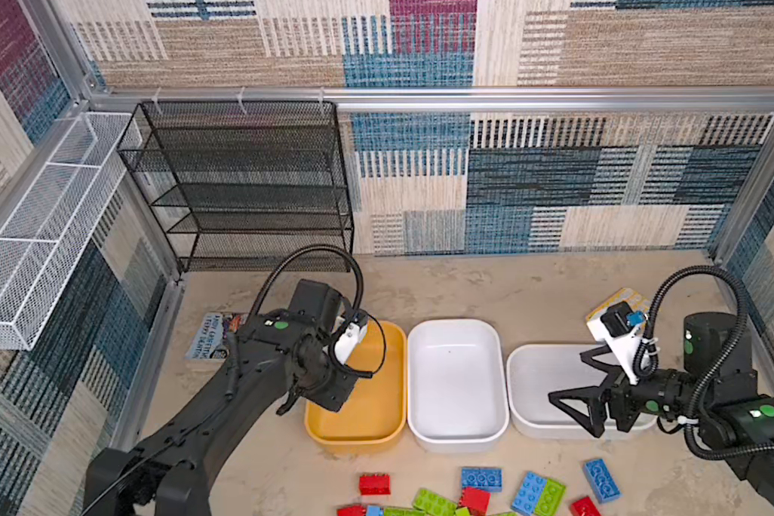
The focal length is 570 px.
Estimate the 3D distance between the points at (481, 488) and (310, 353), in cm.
39.2
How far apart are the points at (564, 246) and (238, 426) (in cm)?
91.5
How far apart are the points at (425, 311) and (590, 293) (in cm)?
34.8
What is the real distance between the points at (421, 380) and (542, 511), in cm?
30.8
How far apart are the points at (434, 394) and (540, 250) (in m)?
0.455
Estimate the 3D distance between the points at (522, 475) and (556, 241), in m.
0.565
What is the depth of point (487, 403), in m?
0.999
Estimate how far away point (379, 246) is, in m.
1.257
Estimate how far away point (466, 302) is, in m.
1.169
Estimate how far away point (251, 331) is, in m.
0.626
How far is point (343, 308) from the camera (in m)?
0.752
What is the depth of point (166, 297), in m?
1.236
